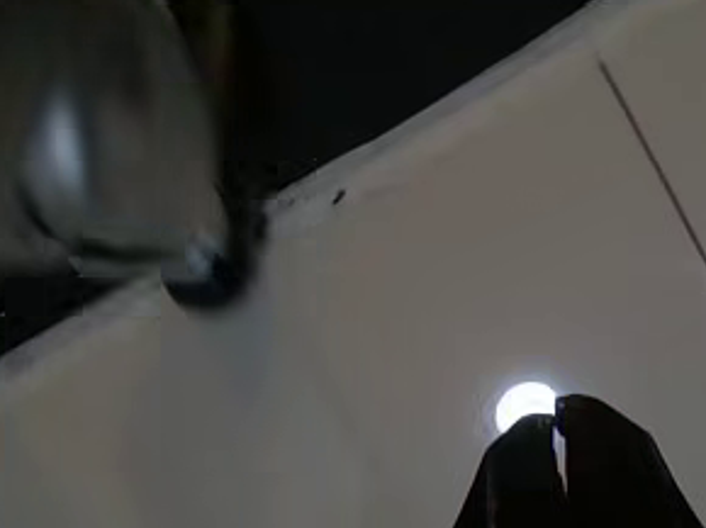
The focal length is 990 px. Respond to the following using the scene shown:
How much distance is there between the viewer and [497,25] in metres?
0.622

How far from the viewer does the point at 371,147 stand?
0.645m

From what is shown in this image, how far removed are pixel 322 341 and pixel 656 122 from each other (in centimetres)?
26.8

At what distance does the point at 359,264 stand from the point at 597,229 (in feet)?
0.532

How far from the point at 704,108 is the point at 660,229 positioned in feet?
0.282

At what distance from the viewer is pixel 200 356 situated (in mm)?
688

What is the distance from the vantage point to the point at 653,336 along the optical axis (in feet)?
2.200

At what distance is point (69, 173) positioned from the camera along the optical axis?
0.281 m

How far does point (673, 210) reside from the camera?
0.649m

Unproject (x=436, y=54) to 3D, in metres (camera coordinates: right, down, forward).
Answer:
(0.054, -0.133, 0.627)

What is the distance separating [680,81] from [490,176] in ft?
0.458

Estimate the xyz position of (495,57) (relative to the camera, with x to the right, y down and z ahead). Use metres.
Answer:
(0.092, -0.133, 0.627)

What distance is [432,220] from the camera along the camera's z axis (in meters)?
0.656

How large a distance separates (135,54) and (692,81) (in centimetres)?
44.2

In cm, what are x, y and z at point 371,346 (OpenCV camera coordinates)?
(1.4, 5.6, 67.8)

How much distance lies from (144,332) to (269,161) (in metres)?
0.146

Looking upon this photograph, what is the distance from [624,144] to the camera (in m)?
0.640

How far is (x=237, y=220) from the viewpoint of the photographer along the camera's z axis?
25.92 inches
